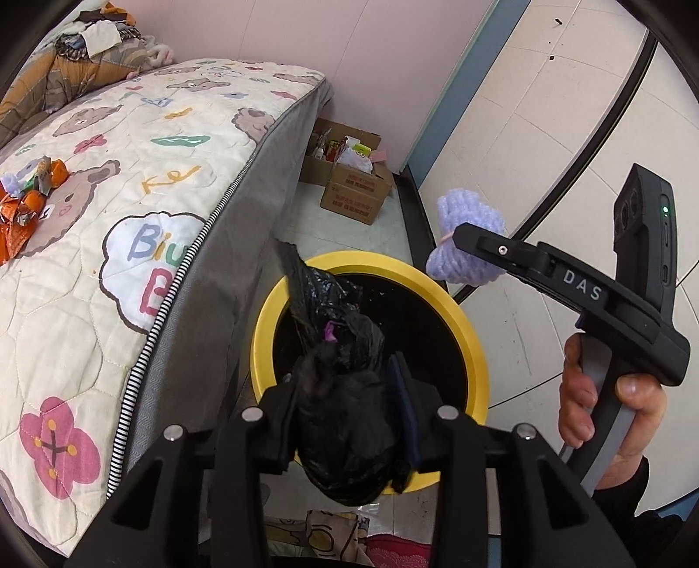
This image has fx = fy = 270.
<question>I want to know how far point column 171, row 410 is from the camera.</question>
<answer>18.5 cm</answer>
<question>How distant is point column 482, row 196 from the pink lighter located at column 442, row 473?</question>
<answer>This photo doesn't show any pink lighter.</answer>
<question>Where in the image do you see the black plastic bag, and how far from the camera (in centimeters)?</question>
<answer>column 345, row 420, 7.3 cm</answer>
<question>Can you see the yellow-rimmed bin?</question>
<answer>yep</answer>
